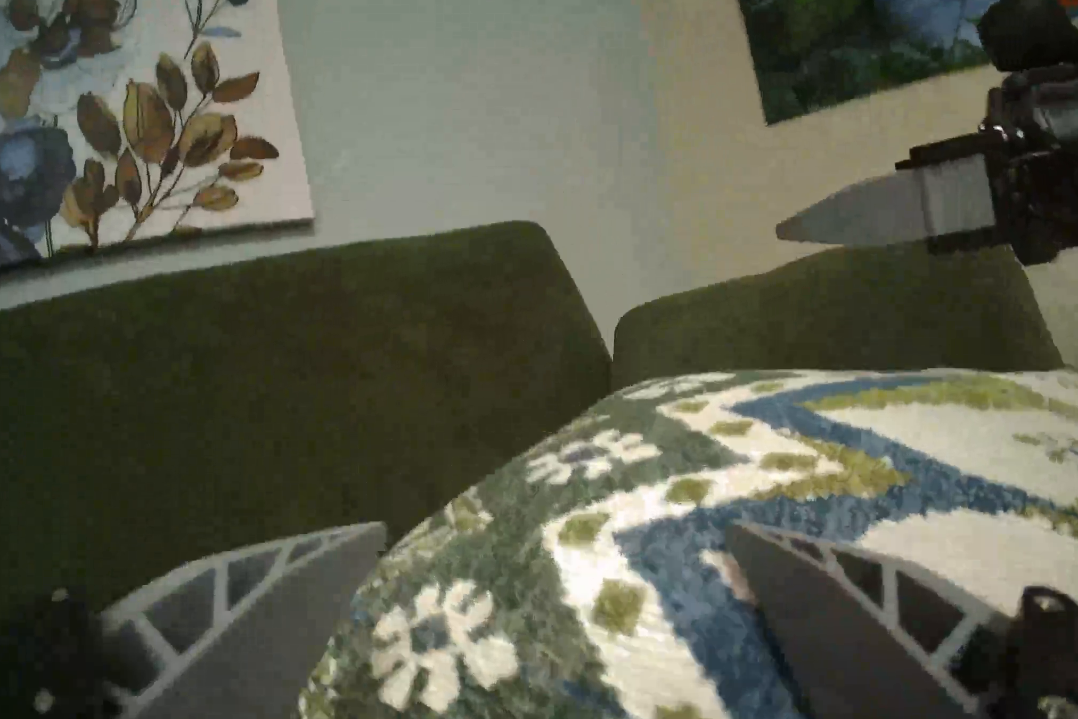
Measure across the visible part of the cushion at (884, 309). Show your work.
True size ~ 45.6 cm
Opposite edges: (619, 322), (1036, 303)
Apparent size = sqrt((1036 - 619)**2 + (322 - 303)**2) = 417 px
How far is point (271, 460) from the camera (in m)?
0.482
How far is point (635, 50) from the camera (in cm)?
153.2
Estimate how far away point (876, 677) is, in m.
0.065
